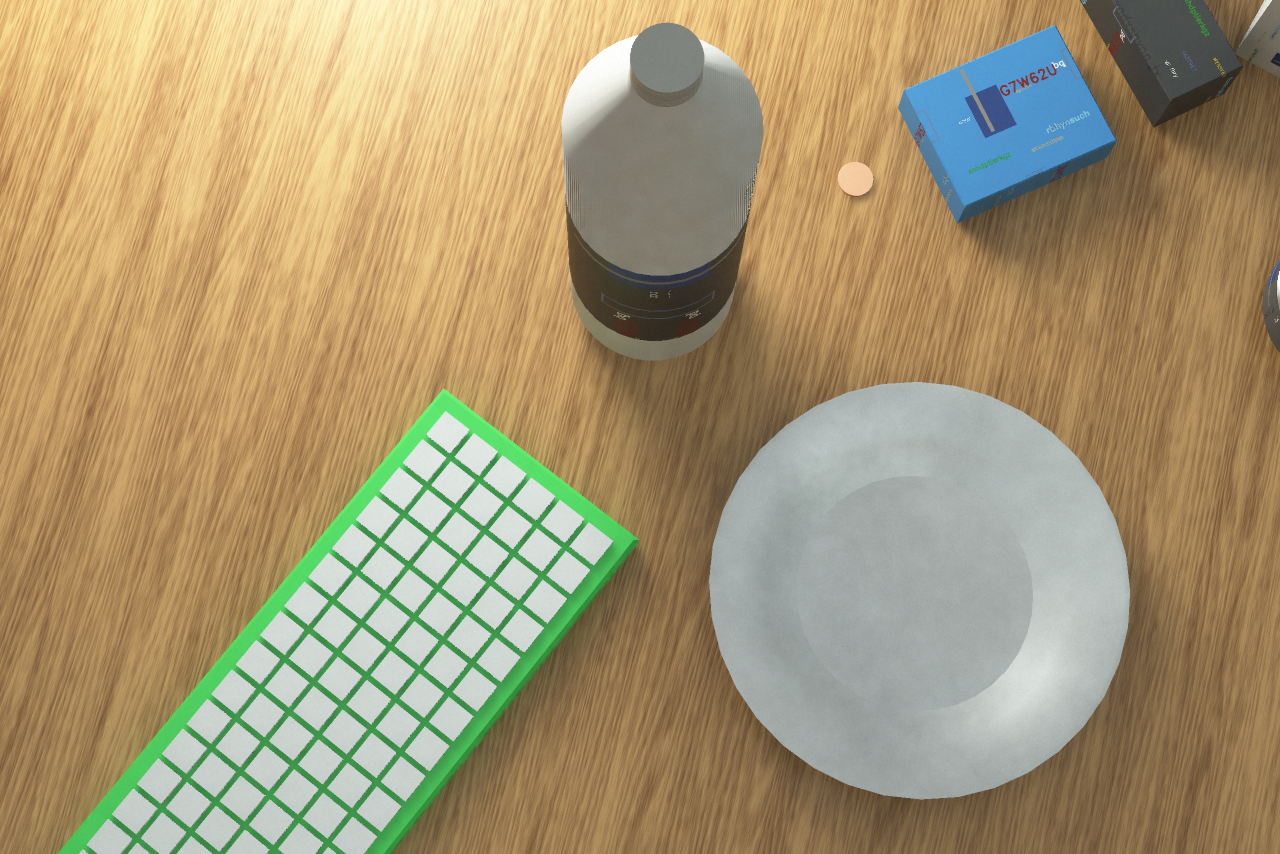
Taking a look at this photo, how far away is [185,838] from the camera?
1123 mm

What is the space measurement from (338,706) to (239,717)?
5.0 cm

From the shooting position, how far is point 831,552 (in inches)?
46.05

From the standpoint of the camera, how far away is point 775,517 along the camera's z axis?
3.823 ft

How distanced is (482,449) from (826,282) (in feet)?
0.677

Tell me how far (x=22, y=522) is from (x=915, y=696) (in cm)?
47.1

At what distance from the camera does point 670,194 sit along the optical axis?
37.66 inches

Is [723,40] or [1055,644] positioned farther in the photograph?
[723,40]

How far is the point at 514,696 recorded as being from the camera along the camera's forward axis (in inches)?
45.00

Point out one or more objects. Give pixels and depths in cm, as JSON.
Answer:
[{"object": "coin", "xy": [855, 179], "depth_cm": 121.8}, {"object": "box", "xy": [1006, 123], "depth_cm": 119.9}]

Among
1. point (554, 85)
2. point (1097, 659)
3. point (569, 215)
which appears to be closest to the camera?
point (569, 215)

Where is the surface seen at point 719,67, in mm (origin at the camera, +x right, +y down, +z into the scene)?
(34, -152, 954)

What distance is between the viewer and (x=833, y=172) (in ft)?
4.005

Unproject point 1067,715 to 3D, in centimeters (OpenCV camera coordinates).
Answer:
(21.6, 14.6, 113.6)

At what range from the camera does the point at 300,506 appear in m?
1.175

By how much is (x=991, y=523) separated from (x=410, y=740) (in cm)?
32.0

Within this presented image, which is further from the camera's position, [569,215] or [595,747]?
[595,747]

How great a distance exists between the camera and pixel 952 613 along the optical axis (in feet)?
3.816
